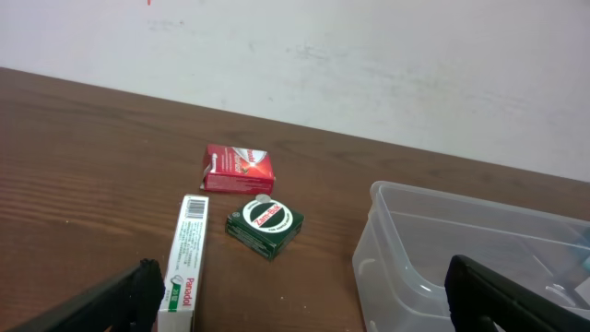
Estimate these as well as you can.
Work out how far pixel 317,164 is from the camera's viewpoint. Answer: 50.7 centimetres
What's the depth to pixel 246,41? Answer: 53.3 centimetres
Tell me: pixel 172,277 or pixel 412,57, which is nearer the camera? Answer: Pixel 172,277
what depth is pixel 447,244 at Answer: 33.2 centimetres
